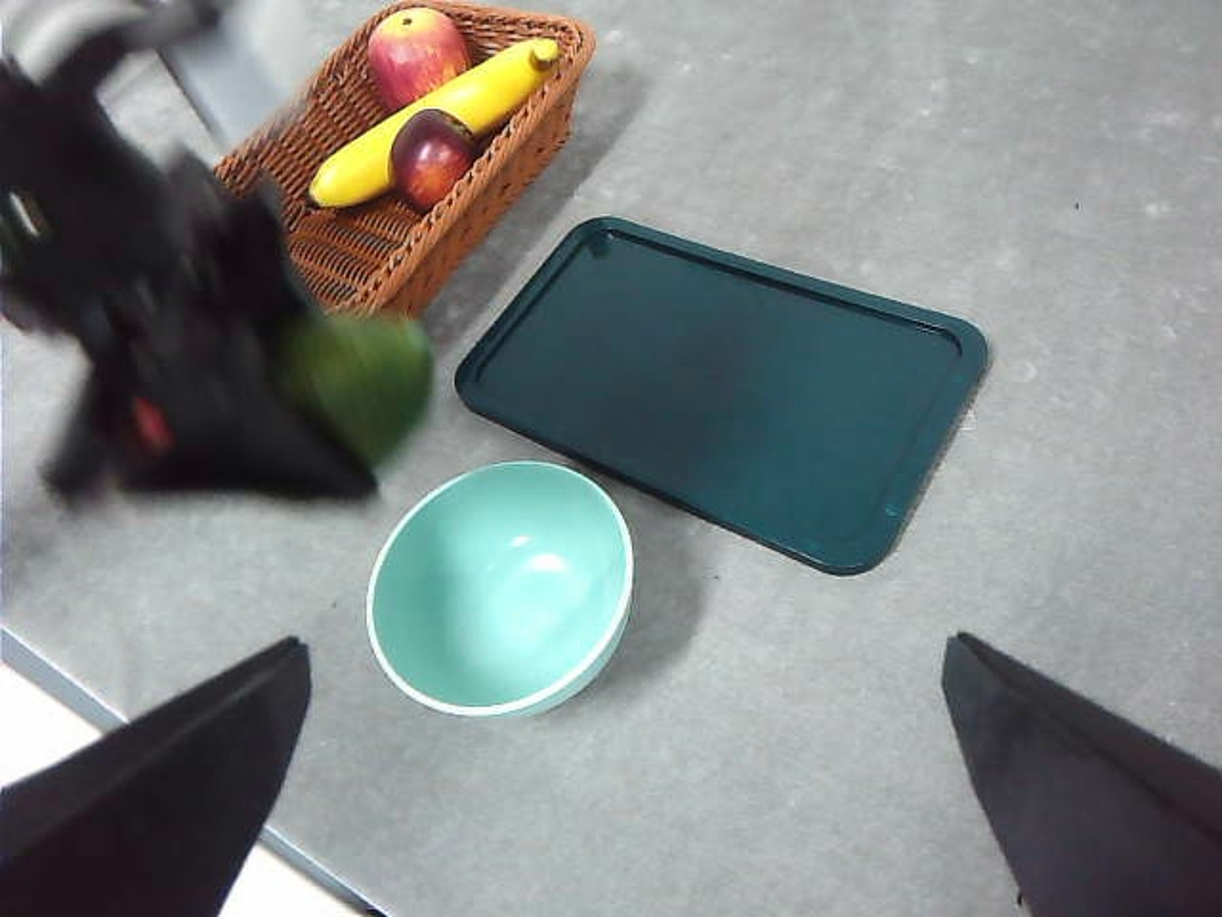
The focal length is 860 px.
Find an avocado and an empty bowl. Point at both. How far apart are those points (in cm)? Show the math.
Avocado: pixel (359, 383), depth ≈ 29.5 cm
Empty bowl: pixel (501, 587), depth ≈ 42.6 cm
Difference in the image plane ≈ 9.5 cm
Depth difference = 42.6 - 29.5 = 13.1 cm
Straight-line distance = sqrt(difference in the image plane^2 + depth difference^2) = sqrt(9.5^2 + 13.1^2) = 16.2 cm
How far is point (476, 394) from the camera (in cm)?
49.9
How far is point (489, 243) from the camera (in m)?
0.575
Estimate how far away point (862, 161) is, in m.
0.549
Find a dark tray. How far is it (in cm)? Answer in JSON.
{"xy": [726, 388], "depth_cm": 47.0}
